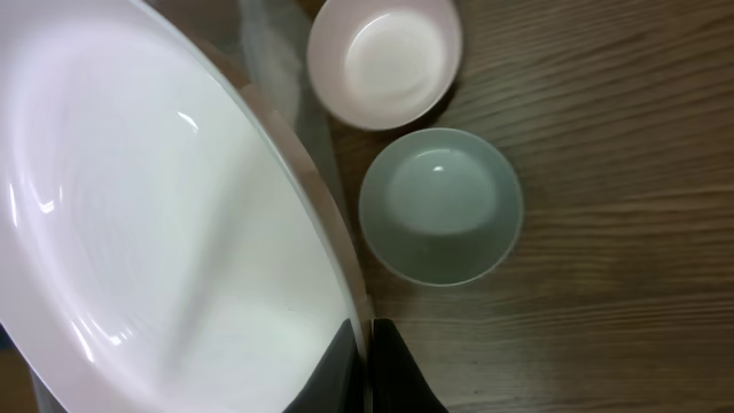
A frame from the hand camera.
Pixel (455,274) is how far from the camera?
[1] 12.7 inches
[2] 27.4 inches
1

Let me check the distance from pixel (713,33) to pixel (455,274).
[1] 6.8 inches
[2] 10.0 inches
2

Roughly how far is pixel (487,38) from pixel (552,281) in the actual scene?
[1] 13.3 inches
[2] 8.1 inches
2

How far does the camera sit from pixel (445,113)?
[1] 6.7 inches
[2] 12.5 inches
2

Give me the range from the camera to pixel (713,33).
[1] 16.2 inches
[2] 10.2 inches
2

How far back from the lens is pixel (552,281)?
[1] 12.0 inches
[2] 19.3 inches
1

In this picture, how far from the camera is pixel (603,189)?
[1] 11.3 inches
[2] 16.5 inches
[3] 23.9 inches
1

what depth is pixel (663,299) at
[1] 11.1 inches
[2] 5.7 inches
1

